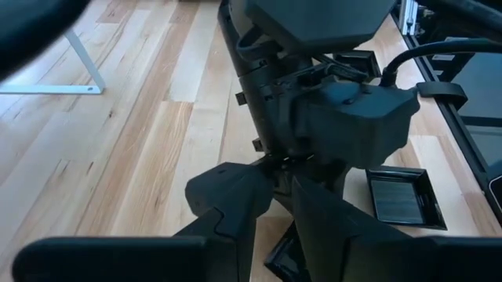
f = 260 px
| alignment offset from the gripper axis to the square plate at 400,198 (inches; positive means left and down) | -5.3, +3.2 |
| gripper approach offset of the square plate at 400,198 (inches) | 4.7 |
